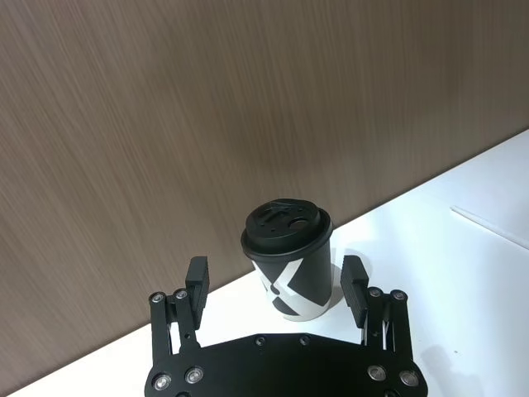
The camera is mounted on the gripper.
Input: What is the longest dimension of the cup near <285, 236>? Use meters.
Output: Probably 0.122 m.
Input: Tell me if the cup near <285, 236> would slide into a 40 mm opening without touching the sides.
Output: nope
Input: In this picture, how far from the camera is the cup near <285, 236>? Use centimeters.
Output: Maybe 28.5 cm.
